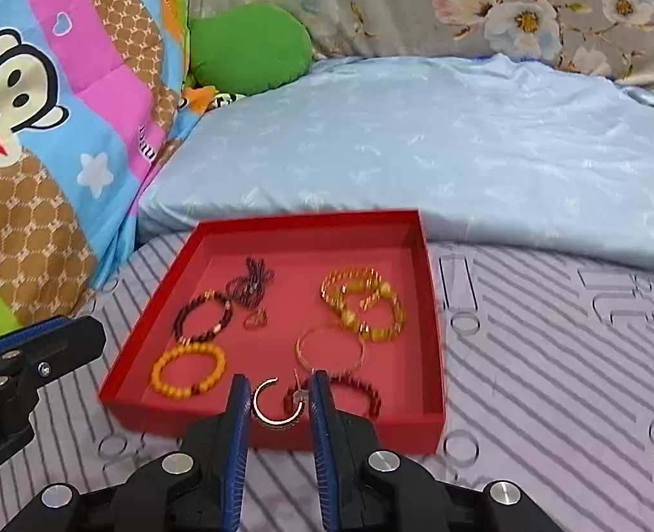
Euclidean point (438, 16)–point (447, 207) (centimeters) = 80
straight-line distance point (112, 122) to point (590, 384) (centimeters) = 64
point (234, 323) z distance from camera (centimeters) = 36
point (182, 496) observed depth (centimeters) = 7
point (589, 219) vs point (438, 16) nearer = point (589, 219)
point (182, 496)–point (234, 323) distance (centimeters) = 30
point (112, 122) distance from viewpoint (centimeters) = 49
